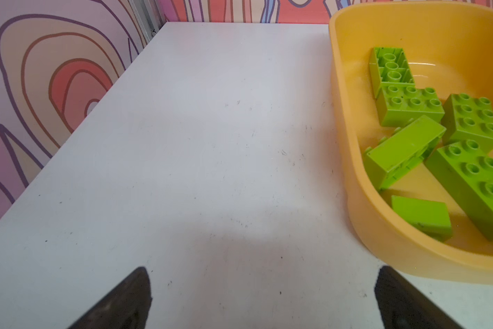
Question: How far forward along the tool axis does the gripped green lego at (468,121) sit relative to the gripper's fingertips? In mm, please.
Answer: 118 mm

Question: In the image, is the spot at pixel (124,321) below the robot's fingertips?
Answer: yes

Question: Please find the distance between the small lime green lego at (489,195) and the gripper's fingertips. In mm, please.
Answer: 164 mm

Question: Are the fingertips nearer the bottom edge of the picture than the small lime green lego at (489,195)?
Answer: yes

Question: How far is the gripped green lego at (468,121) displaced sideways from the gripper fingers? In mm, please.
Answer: 171 mm to the right

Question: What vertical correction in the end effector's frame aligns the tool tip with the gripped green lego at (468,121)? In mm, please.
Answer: 21 mm up

